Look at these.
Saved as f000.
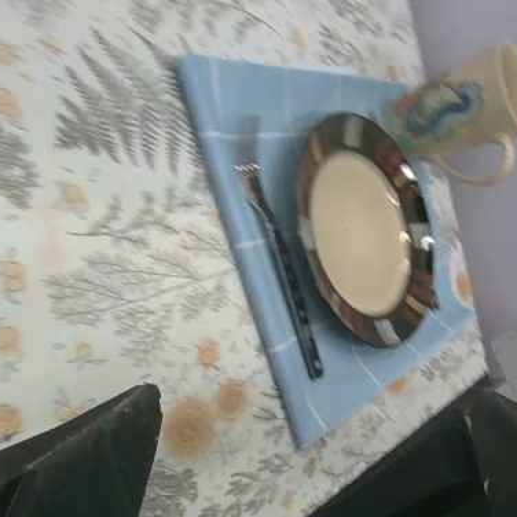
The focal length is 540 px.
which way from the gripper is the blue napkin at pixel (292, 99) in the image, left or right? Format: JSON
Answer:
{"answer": "left"}
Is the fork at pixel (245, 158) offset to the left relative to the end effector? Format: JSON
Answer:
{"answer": true}
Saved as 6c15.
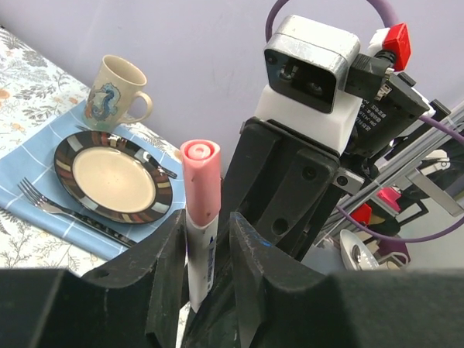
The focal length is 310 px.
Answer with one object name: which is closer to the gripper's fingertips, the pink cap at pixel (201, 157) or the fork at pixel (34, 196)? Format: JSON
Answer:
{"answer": "pink cap"}
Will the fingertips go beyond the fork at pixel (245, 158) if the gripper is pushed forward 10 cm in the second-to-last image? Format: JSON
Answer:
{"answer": false}
